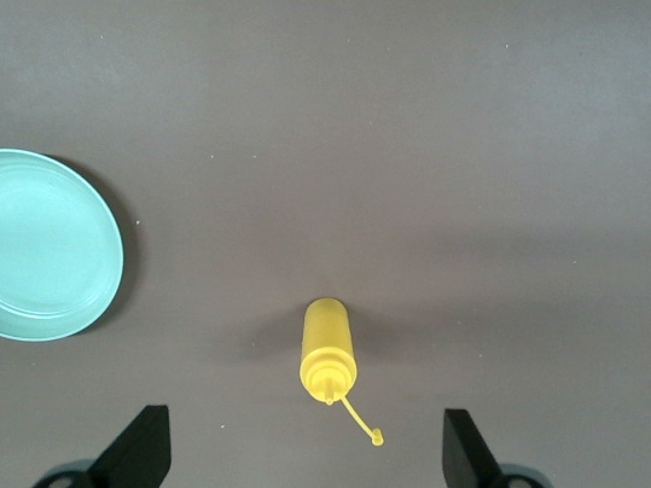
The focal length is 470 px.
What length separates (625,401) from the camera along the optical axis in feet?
1.810

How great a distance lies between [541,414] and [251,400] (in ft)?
1.147

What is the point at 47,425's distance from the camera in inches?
21.67

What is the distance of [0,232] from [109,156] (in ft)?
0.463

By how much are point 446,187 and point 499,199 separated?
0.060m

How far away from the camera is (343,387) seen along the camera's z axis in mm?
378

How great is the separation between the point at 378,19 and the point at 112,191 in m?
0.320

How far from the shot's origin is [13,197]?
0.484 meters

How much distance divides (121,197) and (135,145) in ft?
0.185

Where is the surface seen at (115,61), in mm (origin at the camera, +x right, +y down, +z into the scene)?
(-205, -178, 461)

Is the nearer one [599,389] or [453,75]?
[453,75]

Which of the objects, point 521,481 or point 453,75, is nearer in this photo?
point 521,481

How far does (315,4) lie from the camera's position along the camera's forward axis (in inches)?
17.75

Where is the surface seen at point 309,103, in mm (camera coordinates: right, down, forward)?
(-15, -141, 471)

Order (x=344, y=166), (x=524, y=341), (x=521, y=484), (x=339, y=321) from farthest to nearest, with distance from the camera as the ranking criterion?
(x=524, y=341) > (x=344, y=166) > (x=339, y=321) > (x=521, y=484)

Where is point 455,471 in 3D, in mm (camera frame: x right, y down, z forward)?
(37, 64, 130)

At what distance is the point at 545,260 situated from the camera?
509 millimetres

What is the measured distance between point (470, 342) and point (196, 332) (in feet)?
1.022

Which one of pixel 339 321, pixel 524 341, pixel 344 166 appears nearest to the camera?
pixel 339 321

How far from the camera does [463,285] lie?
515 millimetres

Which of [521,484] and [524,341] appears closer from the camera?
[521,484]

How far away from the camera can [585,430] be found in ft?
1.839

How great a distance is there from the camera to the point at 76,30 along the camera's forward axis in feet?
1.493
